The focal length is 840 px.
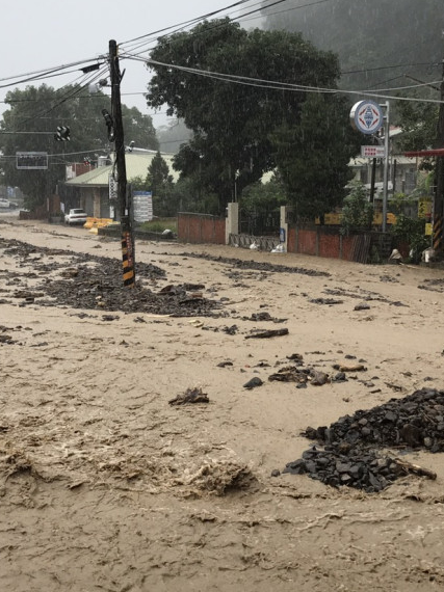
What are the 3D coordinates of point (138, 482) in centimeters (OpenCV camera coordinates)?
(-74, 166, 746)

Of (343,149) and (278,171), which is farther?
(278,171)

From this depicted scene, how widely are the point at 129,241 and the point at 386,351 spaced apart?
11.1 m

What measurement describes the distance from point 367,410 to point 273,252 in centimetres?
2858

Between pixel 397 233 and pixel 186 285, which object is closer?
pixel 186 285

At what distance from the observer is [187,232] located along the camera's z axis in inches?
1919

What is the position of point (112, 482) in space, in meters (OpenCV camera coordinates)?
(-0.97, 1.66, 7.45)

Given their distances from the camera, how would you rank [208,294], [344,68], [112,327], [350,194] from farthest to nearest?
[344,68] → [350,194] → [208,294] → [112,327]

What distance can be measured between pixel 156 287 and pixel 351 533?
1826cm

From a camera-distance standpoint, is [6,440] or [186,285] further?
[186,285]

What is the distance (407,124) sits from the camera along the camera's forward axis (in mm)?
36370

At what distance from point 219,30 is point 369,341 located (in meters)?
32.4

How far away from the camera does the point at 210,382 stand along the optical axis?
11.0m

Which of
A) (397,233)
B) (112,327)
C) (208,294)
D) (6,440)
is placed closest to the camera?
(6,440)

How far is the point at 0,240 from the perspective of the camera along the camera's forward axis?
153ft

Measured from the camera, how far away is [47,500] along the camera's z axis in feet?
23.3

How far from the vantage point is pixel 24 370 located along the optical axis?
1210 cm

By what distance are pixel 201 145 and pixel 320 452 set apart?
38683 mm

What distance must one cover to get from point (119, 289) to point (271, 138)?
49.3ft

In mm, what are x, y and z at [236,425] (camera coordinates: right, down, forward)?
(157, 1405, 9127)

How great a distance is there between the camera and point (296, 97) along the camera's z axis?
41.7 m

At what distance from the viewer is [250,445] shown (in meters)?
8.45

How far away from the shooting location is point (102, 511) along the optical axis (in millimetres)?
6862
